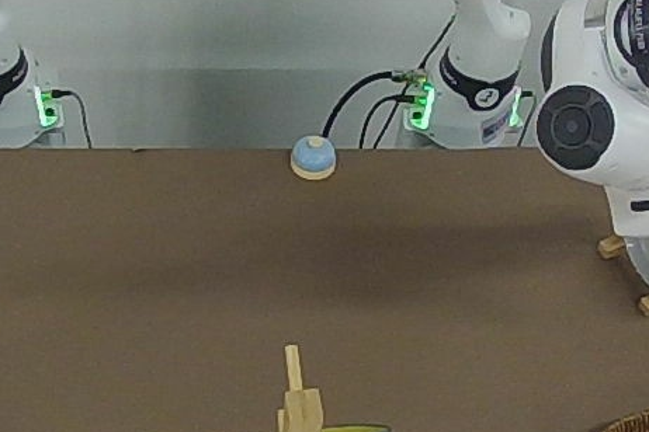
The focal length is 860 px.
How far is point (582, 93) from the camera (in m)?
0.724
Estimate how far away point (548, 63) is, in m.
0.792
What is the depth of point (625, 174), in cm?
75.9
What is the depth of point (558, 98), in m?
0.739
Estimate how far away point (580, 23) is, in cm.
75.7
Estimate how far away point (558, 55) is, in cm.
77.0
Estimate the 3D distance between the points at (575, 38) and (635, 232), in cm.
21.1
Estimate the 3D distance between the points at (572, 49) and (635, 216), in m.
0.190
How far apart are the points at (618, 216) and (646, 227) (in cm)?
2.9
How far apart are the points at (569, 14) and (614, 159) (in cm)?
14.3
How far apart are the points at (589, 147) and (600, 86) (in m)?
0.052
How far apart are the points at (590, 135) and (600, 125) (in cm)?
1.1
